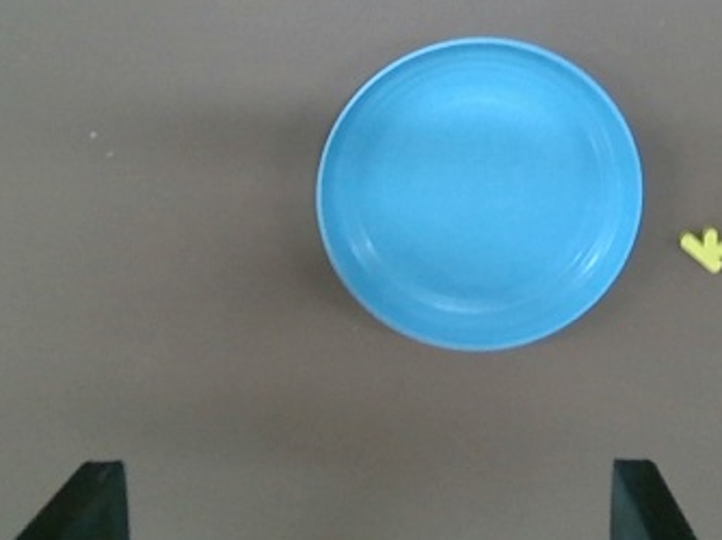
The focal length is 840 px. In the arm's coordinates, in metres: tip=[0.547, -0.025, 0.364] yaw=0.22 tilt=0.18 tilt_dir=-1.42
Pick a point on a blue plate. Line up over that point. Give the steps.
Blue plate: at (480, 193)
Where the gripper would land: (414, 107)
Gap right in the picture ≈ 0.041 m
Gap up in the picture ≈ -0.056 m
Picture right, in the arm's axes = (cos(yaw), sin(yaw)) = (cos(0.22), sin(0.22)) = (0.976, 0.218)
Picture up, in the arm's axes = (-sin(yaw), cos(yaw)) = (-0.218, 0.976)
Move = gap right × picture right + gap up × picture up = 0.041 × (0.976, 0.218) + (-0.056) × (-0.218, 0.976) = (0.052, -0.046) m
New position = tip + move = (0.547, -0.025) + (0.052, -0.046) = (0.599, -0.071) m
Length of the move = √(0.052² + (-0.046)²) = 0.069 m
Lined up already (within 0.02 m)? 0.069 ≥ 0.02, so no
